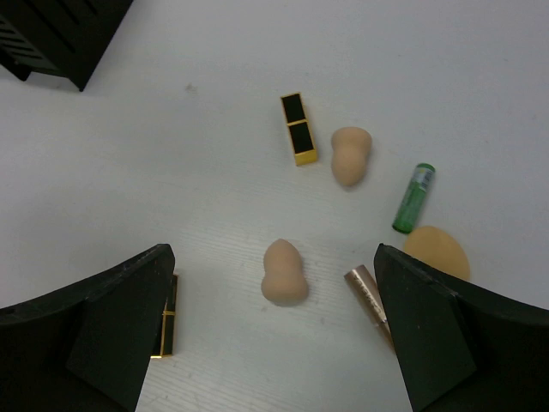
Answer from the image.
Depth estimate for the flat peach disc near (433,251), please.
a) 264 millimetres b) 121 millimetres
a
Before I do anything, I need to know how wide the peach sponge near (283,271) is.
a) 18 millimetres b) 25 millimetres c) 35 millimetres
c
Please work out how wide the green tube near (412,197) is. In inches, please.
0.7 inches
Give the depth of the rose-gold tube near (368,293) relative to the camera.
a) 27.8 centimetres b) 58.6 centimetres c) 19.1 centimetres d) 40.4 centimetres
a
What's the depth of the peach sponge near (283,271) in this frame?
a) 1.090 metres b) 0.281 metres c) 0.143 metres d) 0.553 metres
b
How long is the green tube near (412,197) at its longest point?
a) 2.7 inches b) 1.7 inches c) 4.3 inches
a
